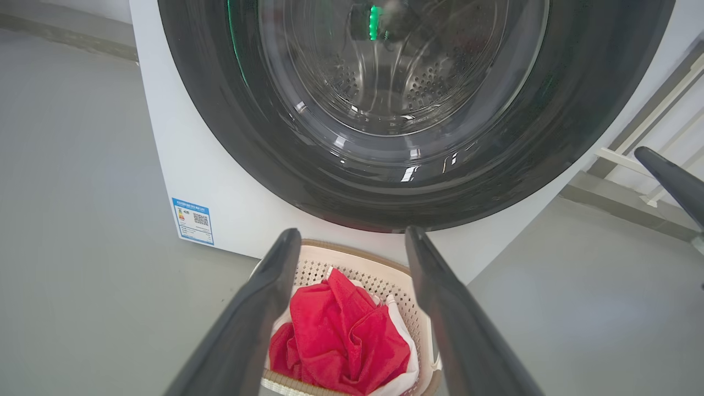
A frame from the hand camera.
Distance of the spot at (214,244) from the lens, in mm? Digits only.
568

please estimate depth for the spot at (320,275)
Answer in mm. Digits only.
519

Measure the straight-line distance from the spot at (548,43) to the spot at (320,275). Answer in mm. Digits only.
481

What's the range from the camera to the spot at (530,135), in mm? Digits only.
304

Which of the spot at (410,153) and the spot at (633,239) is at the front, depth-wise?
spot at (410,153)

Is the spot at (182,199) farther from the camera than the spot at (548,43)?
Yes

